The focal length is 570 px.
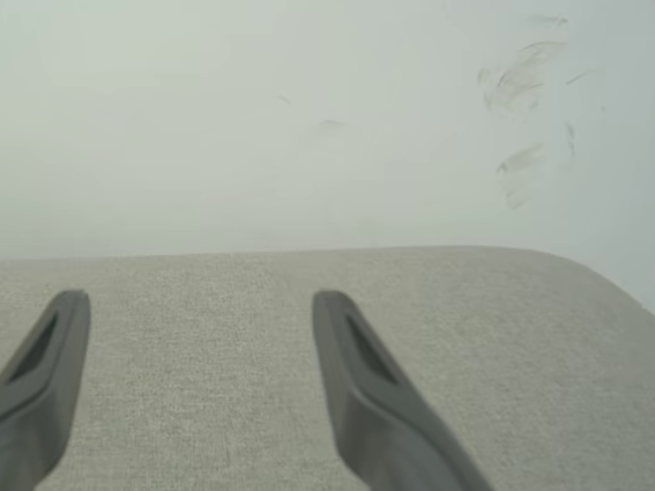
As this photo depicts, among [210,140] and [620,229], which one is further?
[620,229]

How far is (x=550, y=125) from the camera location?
0.672 meters

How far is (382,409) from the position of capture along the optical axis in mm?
84

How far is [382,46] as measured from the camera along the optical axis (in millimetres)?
597

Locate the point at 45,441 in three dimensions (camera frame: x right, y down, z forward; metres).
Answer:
(-0.040, 0.028, 0.074)

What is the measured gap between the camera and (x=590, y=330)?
428 millimetres

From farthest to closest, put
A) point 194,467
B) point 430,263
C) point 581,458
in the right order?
point 430,263, point 581,458, point 194,467

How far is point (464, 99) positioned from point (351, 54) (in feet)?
0.428

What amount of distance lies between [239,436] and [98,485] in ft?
0.250

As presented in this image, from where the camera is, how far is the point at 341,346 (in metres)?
0.094

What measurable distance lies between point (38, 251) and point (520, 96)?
0.551 meters

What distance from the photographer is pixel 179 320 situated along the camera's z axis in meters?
0.377

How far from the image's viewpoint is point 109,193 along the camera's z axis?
1.952 ft

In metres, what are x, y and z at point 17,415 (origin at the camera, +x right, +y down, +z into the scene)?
(-0.042, 0.024, 0.070)

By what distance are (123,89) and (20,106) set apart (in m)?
0.109

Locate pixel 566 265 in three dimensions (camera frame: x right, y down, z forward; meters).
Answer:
(0.196, 0.017, 0.528)

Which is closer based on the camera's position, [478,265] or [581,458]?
[581,458]

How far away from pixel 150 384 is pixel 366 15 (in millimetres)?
427

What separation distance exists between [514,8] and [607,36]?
0.343 ft

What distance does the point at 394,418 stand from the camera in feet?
0.271

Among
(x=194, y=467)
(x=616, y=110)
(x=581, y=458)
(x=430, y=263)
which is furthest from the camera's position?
(x=616, y=110)

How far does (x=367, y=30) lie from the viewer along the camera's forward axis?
0.587 meters

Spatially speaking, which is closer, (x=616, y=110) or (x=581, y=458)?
(x=581, y=458)
